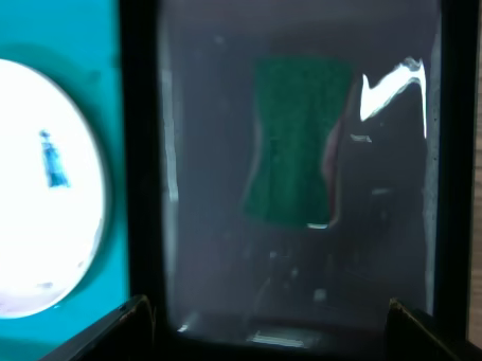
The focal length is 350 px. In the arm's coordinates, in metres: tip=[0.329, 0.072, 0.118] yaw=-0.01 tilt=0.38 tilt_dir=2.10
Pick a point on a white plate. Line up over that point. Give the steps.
White plate: pixel (17, 223)
Where the gripper would land: (308, 226)
Gap right in the image ~ -0.225 m
Gap up in the image ~ -0.010 m
Image right, in the arm's axes = (cos(yaw), sin(yaw)) = (cos(-0.01), sin(-0.01)) = (1.000, -0.010)
Image up, in the arm's axes = (-sin(yaw), cos(yaw)) = (0.010, 1.000)
Move = gap right * image right + gap up * image up = -0.225 * (1.000, -0.010) + (-0.010) * (0.010, 1.000) = (-0.225, -0.008) m
New position = tip + move = (0.329, 0.072) + (-0.225, -0.008) = (0.104, 0.064) m
Length of the move = sqrt((-0.225)**2 + (-0.008)**2) = 0.225 m
Lined up to begin with (within 0.02 m)? 0.225 >= 0.02, so no
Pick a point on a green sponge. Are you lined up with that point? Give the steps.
Green sponge: pixel (302, 83)
Where the gripper would land: (308, 226)
Gap right in the image ~ -0.003 m
Gap up in the image ~ 0.085 m
Image right, in the arm's axes = (cos(yaw), sin(yaw)) = (cos(-0.01), sin(-0.01)) = (1.000, -0.010)
Image up, in the arm's axes = (-sin(yaw), cos(yaw)) = (0.010, 1.000)
Move = gap right * image right + gap up * image up = -0.003 * (1.000, -0.010) + 0.085 * (0.010, 1.000) = (-0.002, 0.085) m
New position = tip + move = (0.329, 0.072) + (-0.002, 0.085) = (0.327, 0.157) m
Length of the move = sqrt((-0.002)**2 + 0.085**2) = 0.085 m
Lined up (within 0.02 m)? 0.085 >= 0.02, so no
